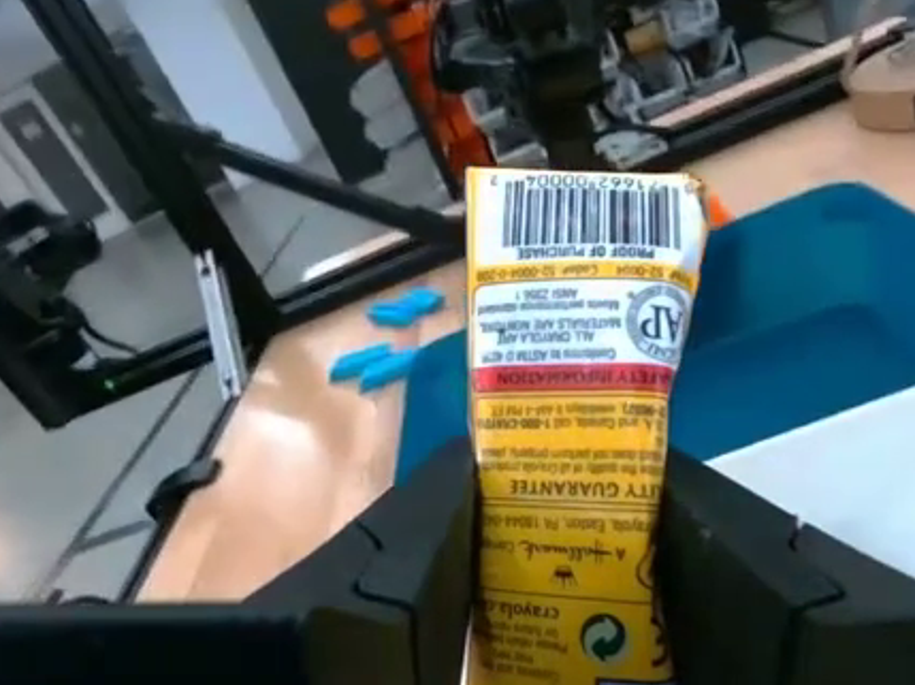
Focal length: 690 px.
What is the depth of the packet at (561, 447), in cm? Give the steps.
Actual size: about 2.4 cm
Opposite edges: (477, 447), (667, 447)
Size in the image = 667 - 477 = 190 px
Distance = focal length * actual size / size in the image = 690 * 2.4 / 190 = 8.7 cm
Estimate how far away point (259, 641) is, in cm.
3.4
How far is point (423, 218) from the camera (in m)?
0.69
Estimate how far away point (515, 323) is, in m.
0.09
